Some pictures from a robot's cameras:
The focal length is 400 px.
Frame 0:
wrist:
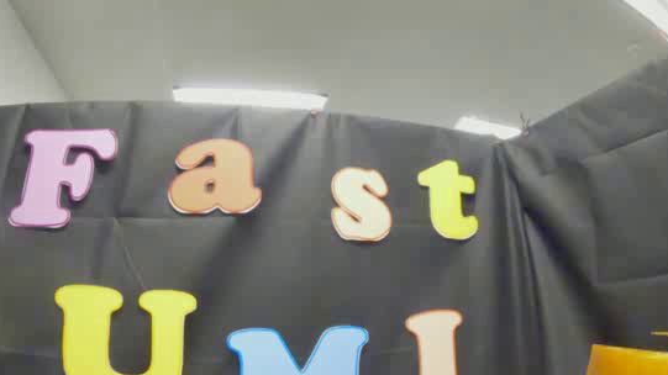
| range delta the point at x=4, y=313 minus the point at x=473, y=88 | -2.472 m. |
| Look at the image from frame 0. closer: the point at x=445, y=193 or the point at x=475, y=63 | The point at x=445, y=193. |
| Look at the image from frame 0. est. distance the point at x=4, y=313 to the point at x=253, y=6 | 2.550 m. |
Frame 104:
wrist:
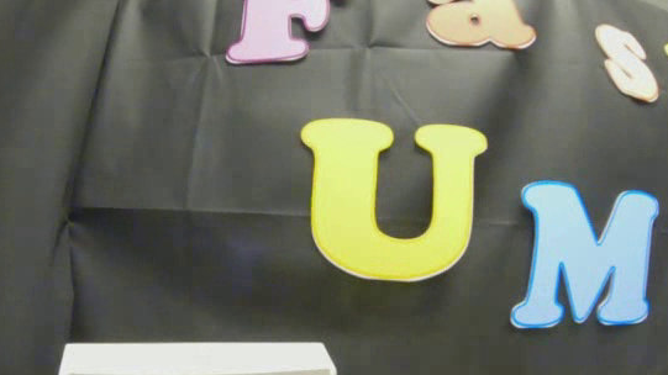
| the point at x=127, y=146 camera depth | 0.833 m. |
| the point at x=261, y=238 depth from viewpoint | 0.754 m. |
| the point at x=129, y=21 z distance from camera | 0.978 m. |
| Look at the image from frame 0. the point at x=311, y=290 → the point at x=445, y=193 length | 0.453 m. |
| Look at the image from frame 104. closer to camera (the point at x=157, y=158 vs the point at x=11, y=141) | The point at x=11, y=141. |
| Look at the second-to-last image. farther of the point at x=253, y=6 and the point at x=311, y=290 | The point at x=253, y=6. |
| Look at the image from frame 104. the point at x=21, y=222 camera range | 0.623 m. |
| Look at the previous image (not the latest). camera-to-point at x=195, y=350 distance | 0.851 m. |
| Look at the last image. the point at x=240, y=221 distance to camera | 0.765 m. |
